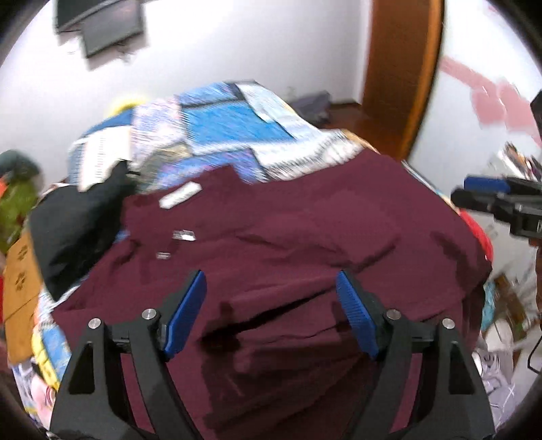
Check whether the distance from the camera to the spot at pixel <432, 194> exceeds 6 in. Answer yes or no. Yes
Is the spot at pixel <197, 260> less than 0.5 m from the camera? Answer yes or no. Yes
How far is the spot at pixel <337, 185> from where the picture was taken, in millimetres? The camera is 295 mm from the spot at pixel <337, 185>.
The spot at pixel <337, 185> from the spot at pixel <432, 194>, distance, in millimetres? Roughly 144 mm.
